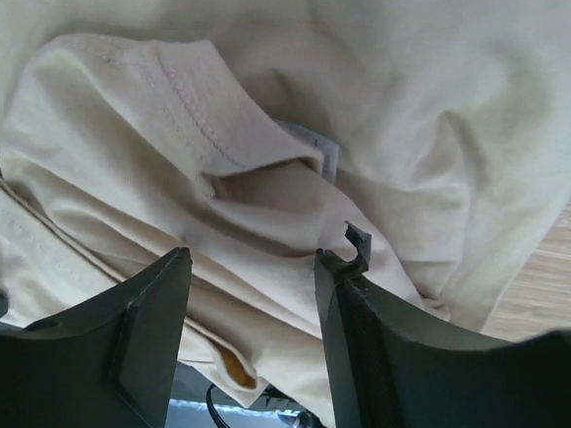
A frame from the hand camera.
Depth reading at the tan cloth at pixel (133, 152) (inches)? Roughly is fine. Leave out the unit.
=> 5
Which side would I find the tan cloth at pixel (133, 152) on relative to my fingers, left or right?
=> left
